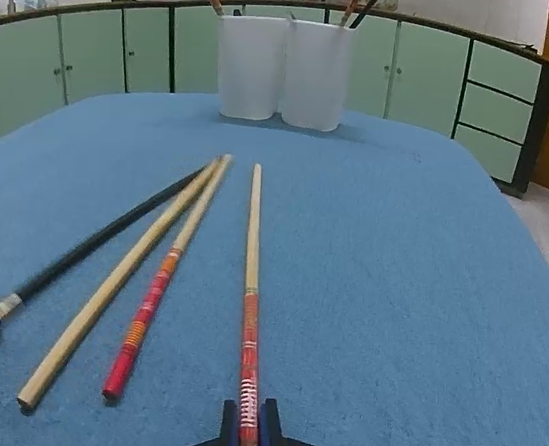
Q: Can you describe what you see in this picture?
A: Several chopsticks, some with red patterned ends and one dark, lie on a blue surface, with white containers and pale green cabinets behind them and a gripper at the bottom edge.
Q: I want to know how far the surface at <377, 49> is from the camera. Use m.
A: 1.86
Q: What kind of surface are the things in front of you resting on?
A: A blue, cloth-like tabletop
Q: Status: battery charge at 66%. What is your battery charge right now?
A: My battery charge is at 66%.
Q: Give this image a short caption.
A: Chopsticks on a blue table
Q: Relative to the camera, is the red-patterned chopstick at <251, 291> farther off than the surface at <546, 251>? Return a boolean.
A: False
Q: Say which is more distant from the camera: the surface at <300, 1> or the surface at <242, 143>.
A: surface at <300, 1>
